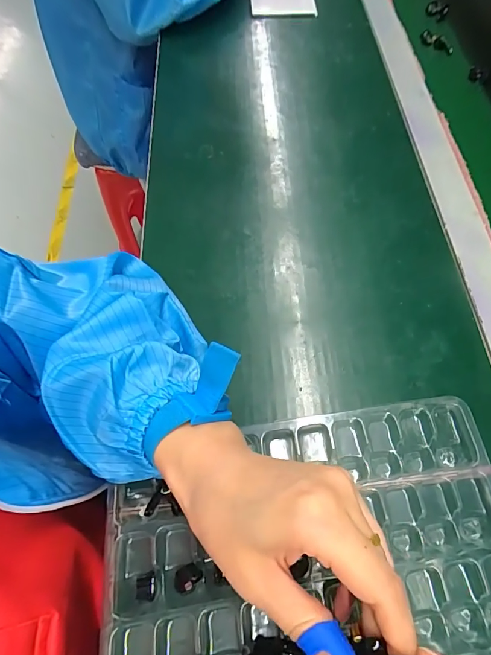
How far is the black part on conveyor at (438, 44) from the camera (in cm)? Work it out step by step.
Edge pixels: (420, 34), (453, 51)
True span ≈ 5.1 cm
Span in the image = sqrt((453 - 420)^2 + (51 - 34)^2) = 37 px
Focal length ≈ 380 px
Depth = focal length * true span / span in the image = 380 * 5.1 / 37 = 52.4 cm
